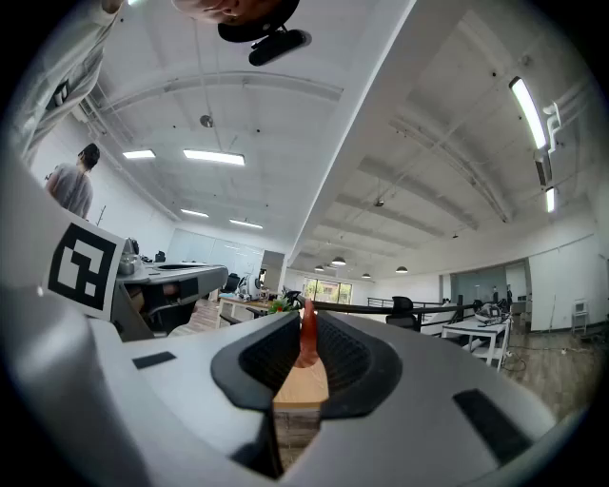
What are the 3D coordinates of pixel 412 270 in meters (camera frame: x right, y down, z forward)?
(4.760, 1.330, 5.545)

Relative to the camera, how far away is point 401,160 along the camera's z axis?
2.30 meters

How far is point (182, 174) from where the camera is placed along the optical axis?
11.949 ft

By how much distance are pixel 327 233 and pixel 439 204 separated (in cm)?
397.6

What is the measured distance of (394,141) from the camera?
6.478 feet

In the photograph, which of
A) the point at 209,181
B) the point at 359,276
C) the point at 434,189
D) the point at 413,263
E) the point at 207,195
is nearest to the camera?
the point at 434,189

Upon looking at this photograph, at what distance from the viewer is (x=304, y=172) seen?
3235 mm

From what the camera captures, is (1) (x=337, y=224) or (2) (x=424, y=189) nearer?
(2) (x=424, y=189)

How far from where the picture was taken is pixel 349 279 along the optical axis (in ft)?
22.92

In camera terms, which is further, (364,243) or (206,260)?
(364,243)

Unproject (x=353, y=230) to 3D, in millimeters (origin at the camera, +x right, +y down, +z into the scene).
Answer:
(1788, -388, 5280)

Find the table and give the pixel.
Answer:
[303, 381]

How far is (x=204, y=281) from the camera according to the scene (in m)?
0.15

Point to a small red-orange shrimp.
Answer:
(309, 336)

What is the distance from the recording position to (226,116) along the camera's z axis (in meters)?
1.97

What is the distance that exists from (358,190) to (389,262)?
5.05 metres

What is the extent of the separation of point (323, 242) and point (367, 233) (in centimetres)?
199.4

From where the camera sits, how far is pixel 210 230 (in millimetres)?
5562

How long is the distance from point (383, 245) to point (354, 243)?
4.474 ft
